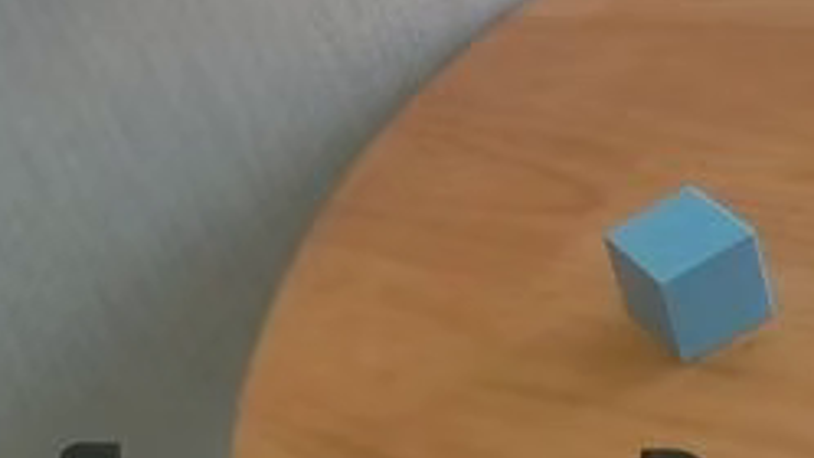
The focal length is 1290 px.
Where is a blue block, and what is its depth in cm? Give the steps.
Position in the image: (688, 263)
Edge pixels: (657, 203), (726, 341)
Size in pixels = √((726 - 657)² + (341 - 203)²) = 154 px
Actual size ≈ 4.2 cm
Distance from the camera = focal length · actual size / size in pixels = 1290 · 4.2 / 154 = 35.2 cm
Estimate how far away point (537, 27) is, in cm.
53.5
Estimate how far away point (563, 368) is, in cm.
36.7
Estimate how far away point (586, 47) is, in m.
0.51
